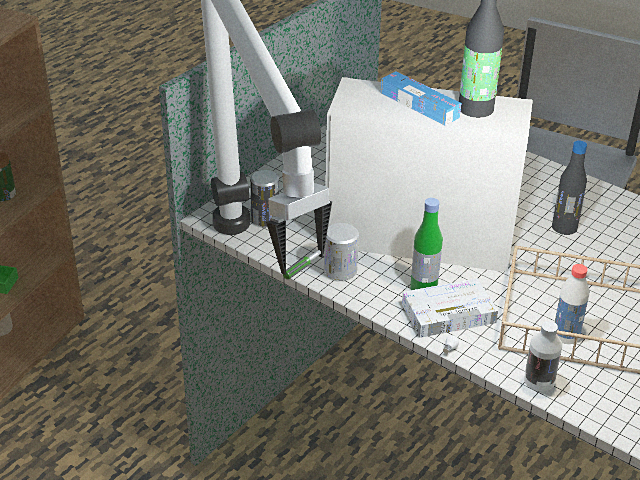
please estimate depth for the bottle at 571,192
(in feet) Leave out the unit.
8.1

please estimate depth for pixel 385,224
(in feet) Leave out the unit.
7.9

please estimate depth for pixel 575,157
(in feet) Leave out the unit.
8.0

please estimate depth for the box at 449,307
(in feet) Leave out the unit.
7.5

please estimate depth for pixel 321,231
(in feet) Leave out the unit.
6.7

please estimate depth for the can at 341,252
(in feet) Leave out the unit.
7.7

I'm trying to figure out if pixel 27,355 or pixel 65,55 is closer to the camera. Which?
pixel 27,355

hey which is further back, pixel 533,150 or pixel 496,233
pixel 533,150

